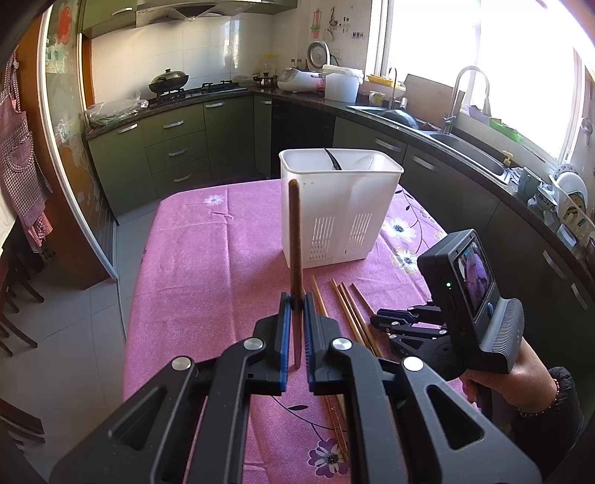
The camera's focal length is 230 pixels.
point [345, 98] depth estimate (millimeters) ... 1100
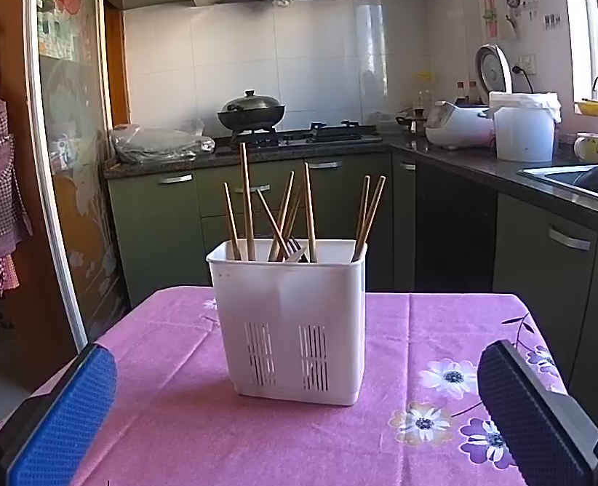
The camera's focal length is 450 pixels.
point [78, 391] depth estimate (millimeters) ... 94
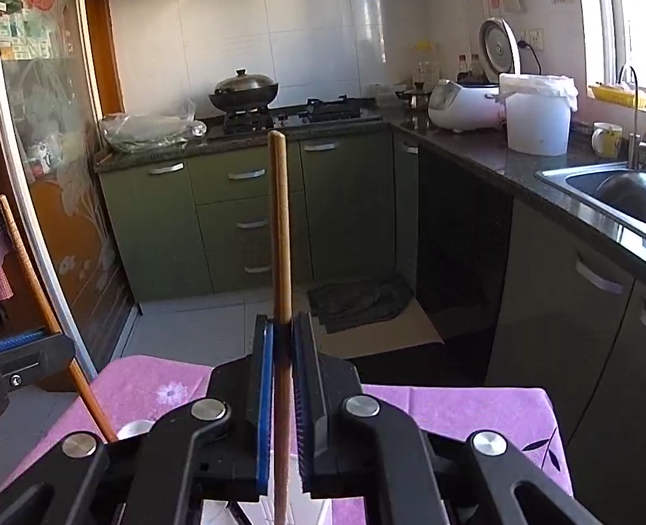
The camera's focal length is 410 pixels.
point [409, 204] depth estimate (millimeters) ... 1613
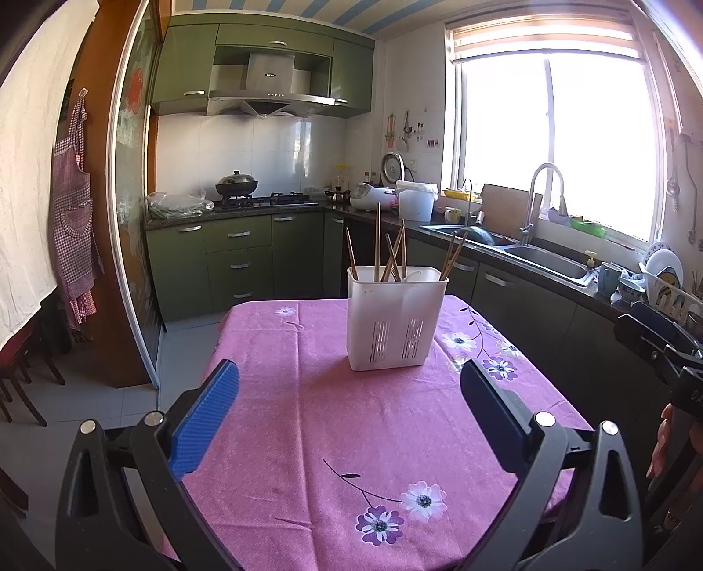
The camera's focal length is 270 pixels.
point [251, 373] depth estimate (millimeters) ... 394
